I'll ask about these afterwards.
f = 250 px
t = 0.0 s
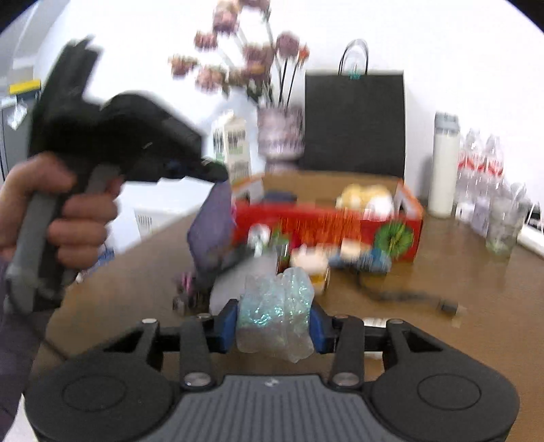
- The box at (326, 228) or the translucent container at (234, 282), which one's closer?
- the translucent container
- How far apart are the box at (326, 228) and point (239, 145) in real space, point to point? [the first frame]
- Around 379 mm.
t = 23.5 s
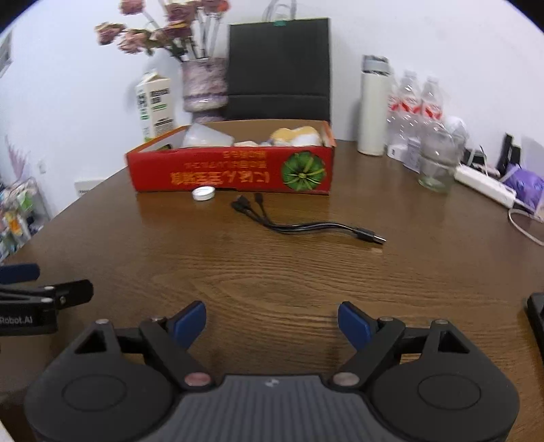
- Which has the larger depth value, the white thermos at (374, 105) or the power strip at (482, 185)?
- That would be the white thermos.
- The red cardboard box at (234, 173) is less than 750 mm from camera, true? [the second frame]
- yes
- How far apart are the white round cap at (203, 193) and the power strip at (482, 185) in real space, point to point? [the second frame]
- Estimated: 516 mm.
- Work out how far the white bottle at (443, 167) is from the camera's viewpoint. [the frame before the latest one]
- The camera is 443 mm from the white bottle at (443, 167).
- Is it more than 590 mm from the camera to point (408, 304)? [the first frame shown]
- no
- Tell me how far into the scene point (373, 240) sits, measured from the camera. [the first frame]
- Looks like 334 mm.
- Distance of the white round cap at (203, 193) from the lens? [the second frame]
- Roughly 342 mm from the viewpoint.
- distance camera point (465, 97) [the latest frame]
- It's about 459 mm away.
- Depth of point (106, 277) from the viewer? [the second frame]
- Estimated at 220 mm.
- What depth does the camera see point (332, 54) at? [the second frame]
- Maybe 510 mm.
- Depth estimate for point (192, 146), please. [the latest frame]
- That's 391 mm.
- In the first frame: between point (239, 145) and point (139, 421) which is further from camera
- Point (239, 145) is further.
